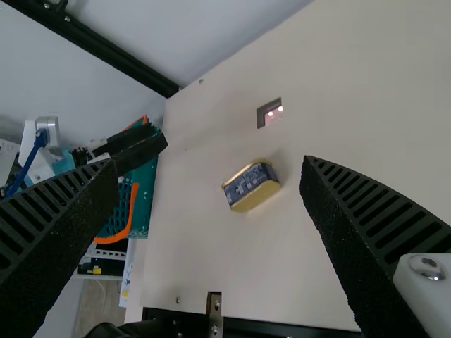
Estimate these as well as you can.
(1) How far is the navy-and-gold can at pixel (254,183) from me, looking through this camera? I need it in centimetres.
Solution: 47.0 centimetres
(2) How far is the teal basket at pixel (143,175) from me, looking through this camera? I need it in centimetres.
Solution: 76.7 centimetres
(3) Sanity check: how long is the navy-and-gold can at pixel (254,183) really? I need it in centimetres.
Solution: 9.7 centimetres
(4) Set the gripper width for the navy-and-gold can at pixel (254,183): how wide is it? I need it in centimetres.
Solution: 6.9 centimetres
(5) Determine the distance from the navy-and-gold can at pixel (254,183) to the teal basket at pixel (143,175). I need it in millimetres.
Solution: 407 millimetres
